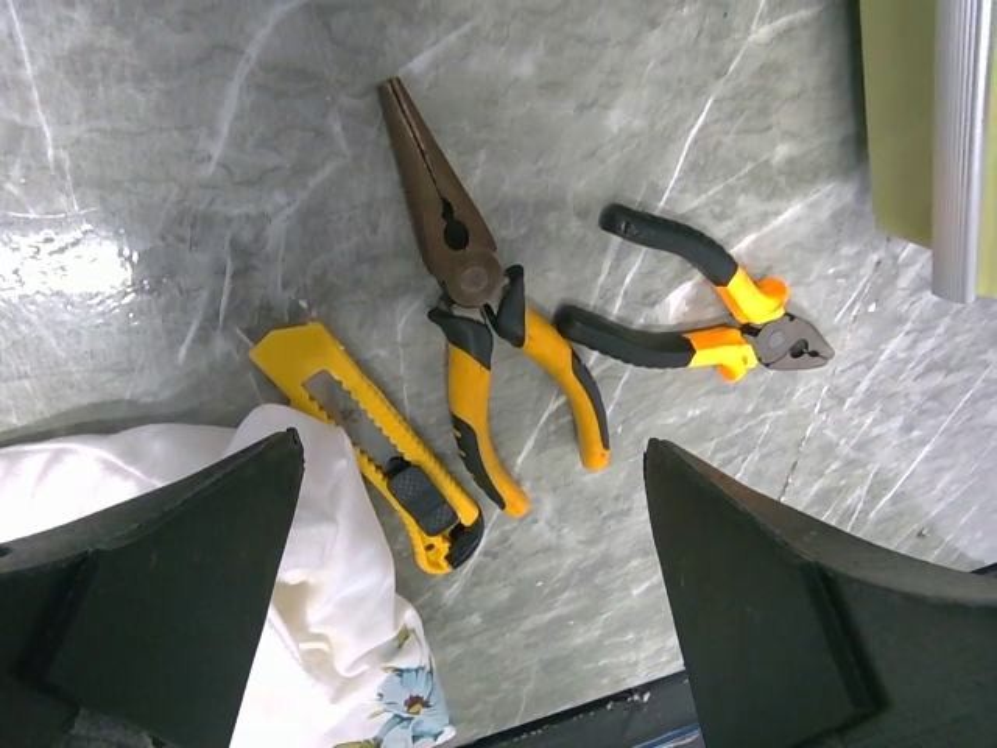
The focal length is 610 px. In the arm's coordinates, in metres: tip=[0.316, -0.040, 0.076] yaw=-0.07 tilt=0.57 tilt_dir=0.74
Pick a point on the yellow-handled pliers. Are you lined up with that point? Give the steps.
Yellow-handled pliers: at (483, 299)
Spot straight below the gripper: (399, 344)
Gap right in the picture ≈ 0.025 m
Gap up in the picture ≈ 0.017 m
Picture right, in the arm's axes = (cos(yaw), sin(yaw)) = (cos(-0.07), sin(-0.07)) = (0.998, -0.070)
Picture up, in the arm's axes = (-sin(yaw), cos(yaw)) = (0.070, 0.998)
Move = gap right × picture right + gap up × picture up = 0.025 × (0.998, -0.070) + 0.017 × (0.070, 0.998) = (0.026, 0.015) m
Target = tip + move = (0.316, -0.040) + (0.026, 0.015) = (0.342, -0.025) m
Length of the move = √(0.026² + 0.015²) = 0.030 m
Lined up (within 0.02 m)? 0.030 ≥ 0.02, so no
